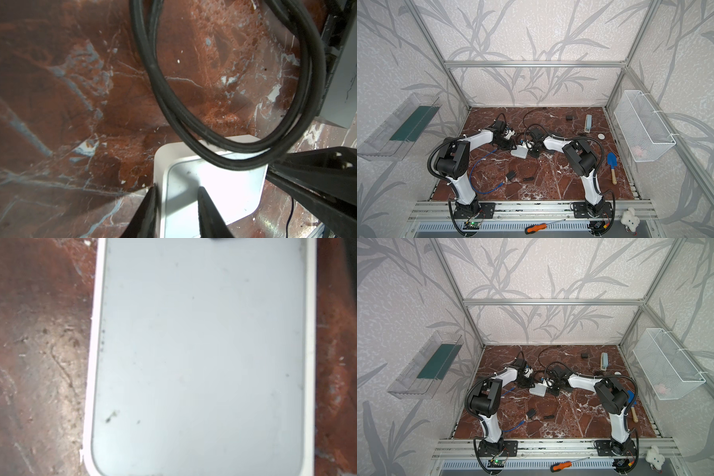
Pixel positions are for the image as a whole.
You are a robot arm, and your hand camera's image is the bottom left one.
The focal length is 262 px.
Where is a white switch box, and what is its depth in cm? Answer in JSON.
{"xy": [198, 346], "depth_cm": 8.3}
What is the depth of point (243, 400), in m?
0.081
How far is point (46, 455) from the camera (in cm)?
10.3
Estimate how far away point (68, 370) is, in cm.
10.5
